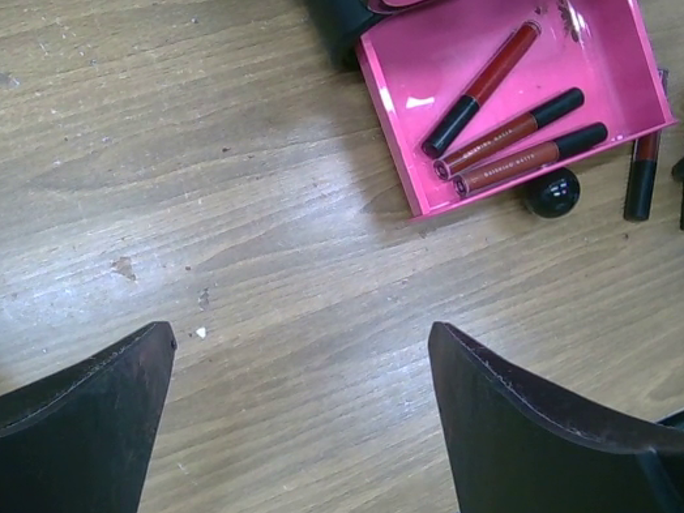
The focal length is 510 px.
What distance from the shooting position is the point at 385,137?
0.933 feet

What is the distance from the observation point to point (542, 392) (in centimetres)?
9.3

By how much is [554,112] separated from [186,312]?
242mm

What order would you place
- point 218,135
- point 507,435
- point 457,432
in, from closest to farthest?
point 507,435, point 457,432, point 218,135

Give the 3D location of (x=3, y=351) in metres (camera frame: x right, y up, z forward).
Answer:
(-0.169, -0.047, 0.244)

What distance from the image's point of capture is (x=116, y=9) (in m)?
0.277

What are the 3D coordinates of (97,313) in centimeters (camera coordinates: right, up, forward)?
(-12.6, -3.0, 25.7)

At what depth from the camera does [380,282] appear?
29.5 centimetres

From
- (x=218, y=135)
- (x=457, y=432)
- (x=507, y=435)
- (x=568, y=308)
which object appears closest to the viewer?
(x=507, y=435)

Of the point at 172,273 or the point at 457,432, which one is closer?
the point at 457,432

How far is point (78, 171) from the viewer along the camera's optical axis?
10.34 inches

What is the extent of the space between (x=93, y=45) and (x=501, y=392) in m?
0.279

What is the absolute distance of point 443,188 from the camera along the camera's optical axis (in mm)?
302

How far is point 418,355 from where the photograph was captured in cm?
29.6

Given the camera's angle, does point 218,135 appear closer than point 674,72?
Yes

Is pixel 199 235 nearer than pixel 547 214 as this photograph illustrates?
Yes

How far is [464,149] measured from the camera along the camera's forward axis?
11.75 inches

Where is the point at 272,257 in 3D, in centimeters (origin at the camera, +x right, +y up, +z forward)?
(-3.9, -0.1, 28.2)

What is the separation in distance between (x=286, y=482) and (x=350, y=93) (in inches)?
8.77

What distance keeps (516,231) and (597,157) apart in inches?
3.14

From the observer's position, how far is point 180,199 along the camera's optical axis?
27.4 cm

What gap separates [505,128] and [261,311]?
176 millimetres

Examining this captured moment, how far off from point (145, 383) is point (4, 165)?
0.195 meters
